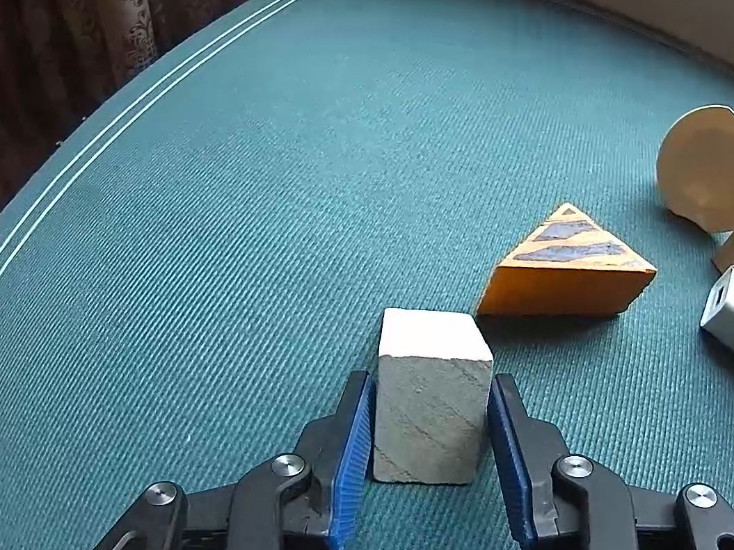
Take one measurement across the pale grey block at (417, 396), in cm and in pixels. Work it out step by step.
True span ≈ 2.9 cm
Edges: (376, 394), (487, 401)
Span in the image = sqrt((487 - 376)^2 + (401 - 394)^2) = 111 px
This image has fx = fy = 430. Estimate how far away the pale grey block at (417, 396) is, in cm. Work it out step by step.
Depth = focal length * true span / span in the image = 430 * 2.9 / 111 = 11.2 cm
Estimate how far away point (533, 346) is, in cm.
14.5
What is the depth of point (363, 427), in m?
0.10
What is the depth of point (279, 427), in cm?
12.1
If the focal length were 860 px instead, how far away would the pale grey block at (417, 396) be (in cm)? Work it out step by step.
Depth = focal length * true span / span in the image = 860 * 2.9 / 111 = 22.5 cm
